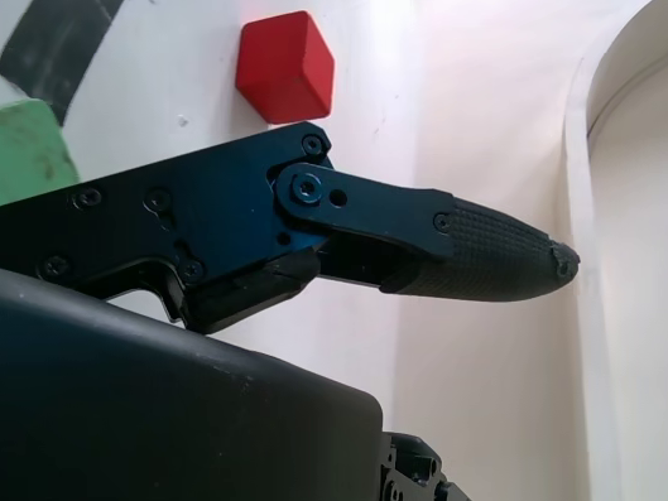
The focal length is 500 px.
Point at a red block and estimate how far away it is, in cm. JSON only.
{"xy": [284, 76], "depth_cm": 29.0}
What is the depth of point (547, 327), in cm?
65.5
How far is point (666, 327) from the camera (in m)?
0.653
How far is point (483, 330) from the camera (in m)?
0.679
